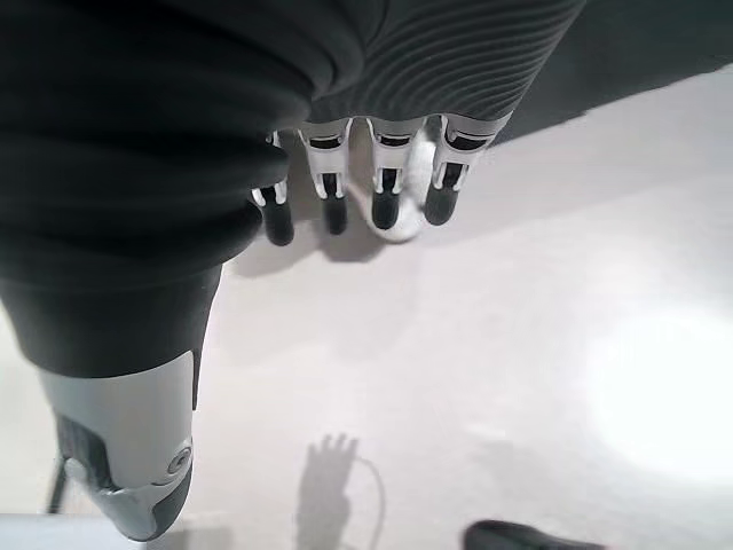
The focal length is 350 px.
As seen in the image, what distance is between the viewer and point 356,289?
69.6 centimetres

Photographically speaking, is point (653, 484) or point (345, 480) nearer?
point (653, 484)

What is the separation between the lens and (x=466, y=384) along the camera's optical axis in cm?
55.2

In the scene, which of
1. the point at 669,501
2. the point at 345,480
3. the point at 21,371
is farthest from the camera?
the point at 21,371

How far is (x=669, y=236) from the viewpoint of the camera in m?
0.495

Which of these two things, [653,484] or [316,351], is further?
[316,351]

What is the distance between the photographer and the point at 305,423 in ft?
2.125

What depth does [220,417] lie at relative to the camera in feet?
2.397

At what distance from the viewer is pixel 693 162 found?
51.0 cm

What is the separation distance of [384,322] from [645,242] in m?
0.410

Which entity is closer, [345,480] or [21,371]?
[345,480]

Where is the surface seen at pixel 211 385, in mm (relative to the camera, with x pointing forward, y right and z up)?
(772, -328, -235)

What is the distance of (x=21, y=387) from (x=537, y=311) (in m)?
1.075

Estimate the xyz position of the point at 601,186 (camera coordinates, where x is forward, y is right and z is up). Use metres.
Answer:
(0.555, 0.373, 0.142)

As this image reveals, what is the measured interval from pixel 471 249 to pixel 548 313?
0.160 m

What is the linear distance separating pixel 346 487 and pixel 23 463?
2.268ft

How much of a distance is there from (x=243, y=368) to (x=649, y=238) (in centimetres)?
74.5

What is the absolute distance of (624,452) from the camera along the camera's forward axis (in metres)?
0.444

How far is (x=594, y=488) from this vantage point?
0.446 meters

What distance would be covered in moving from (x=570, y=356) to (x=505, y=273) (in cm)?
15.4

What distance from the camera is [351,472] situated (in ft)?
1.916

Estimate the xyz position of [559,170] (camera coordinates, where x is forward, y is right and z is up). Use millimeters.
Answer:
(593, 328, 178)

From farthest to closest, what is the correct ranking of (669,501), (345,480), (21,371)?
(21,371) > (345,480) > (669,501)
